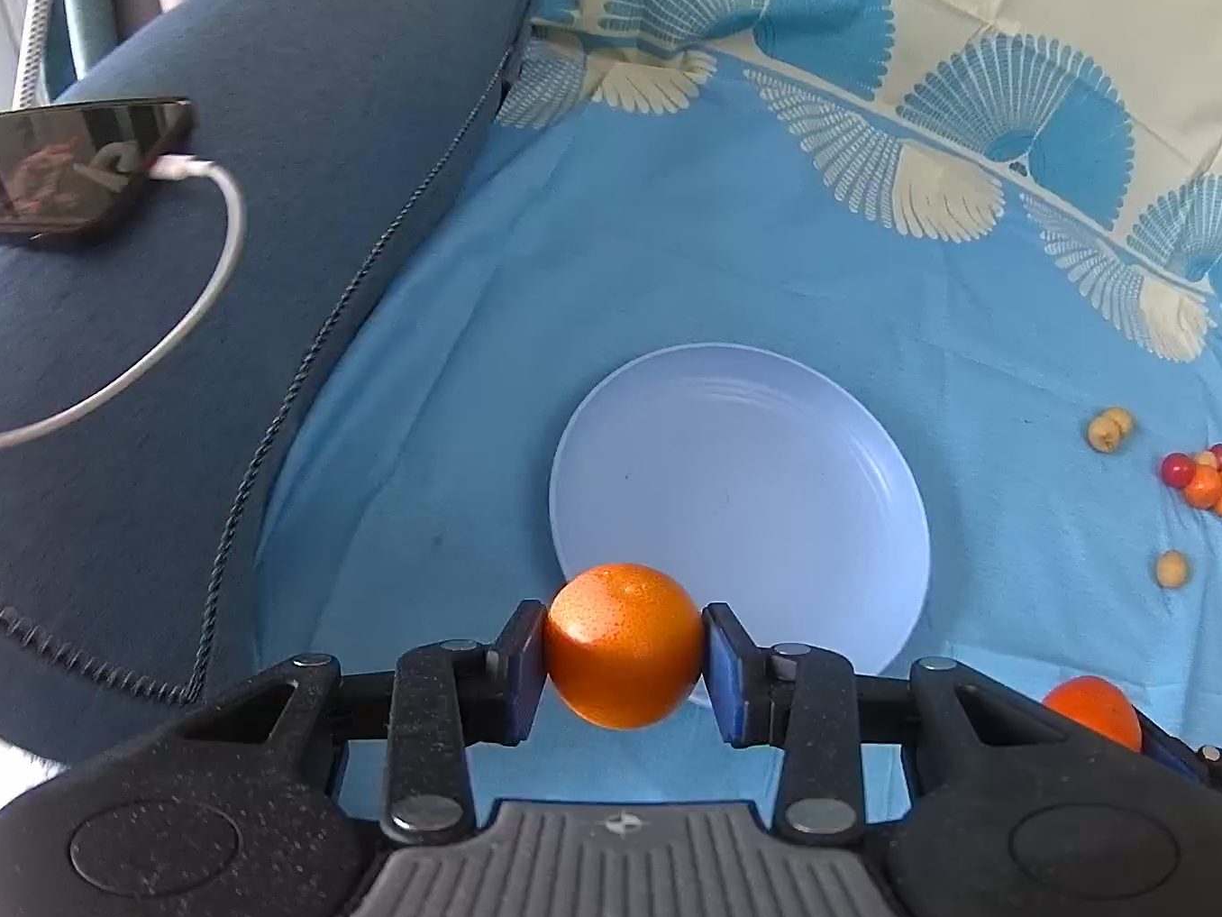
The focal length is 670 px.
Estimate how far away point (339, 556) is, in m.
0.286
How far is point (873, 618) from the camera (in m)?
0.304
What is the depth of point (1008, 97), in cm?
48.0
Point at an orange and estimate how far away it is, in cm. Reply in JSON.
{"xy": [624, 644], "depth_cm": 12.4}
